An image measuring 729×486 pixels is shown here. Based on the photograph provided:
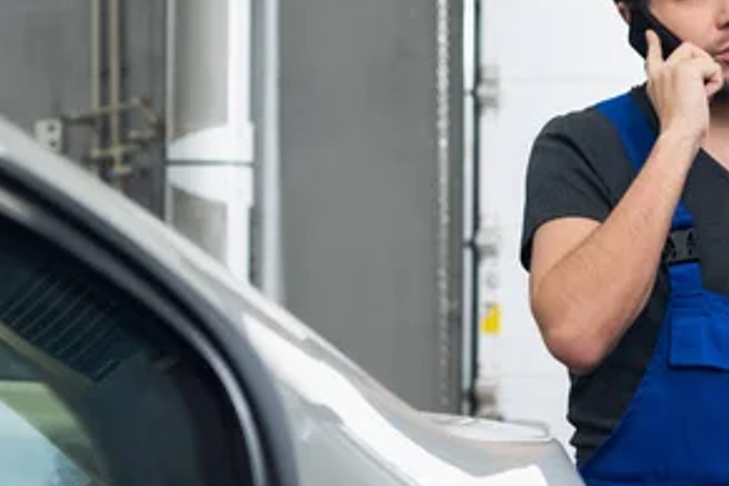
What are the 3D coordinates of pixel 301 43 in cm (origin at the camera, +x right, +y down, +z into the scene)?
(-21, -67, 542)

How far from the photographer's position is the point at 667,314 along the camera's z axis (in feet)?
6.60

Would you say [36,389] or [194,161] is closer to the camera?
[36,389]

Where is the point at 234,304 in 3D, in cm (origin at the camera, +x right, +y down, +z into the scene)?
(-9, 4, 112)

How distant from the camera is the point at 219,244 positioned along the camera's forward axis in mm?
4992

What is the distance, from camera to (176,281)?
3.49ft

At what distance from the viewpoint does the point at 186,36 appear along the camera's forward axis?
5.07 metres

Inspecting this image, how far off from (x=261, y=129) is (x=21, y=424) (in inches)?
173

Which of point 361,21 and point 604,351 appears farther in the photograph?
point 361,21

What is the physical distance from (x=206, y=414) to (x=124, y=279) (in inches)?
4.5

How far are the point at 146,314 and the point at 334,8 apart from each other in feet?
14.6

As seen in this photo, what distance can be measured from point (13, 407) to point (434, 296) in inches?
170

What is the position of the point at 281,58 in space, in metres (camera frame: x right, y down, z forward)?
(-0.28, -0.62, 5.43)

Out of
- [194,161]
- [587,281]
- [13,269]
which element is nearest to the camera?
[13,269]

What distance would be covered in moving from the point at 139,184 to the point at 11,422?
4553 mm

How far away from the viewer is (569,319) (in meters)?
1.95

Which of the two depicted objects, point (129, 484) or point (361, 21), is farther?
point (361, 21)

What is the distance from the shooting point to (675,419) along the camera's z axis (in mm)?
1980

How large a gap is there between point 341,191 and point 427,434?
13.6 feet

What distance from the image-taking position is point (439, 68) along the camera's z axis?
529 centimetres

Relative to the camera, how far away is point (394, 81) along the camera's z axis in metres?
5.36

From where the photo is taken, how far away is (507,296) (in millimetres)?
5177

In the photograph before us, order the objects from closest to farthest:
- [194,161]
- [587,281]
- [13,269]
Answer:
[13,269]
[587,281]
[194,161]
